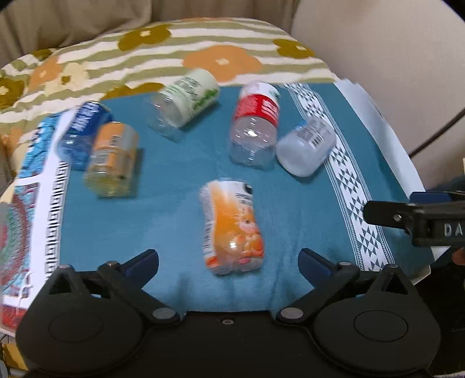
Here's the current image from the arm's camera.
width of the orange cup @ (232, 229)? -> 5 centimeters.
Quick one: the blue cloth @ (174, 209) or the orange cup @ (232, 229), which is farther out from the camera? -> The blue cloth.
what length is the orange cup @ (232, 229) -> 9 centimeters.
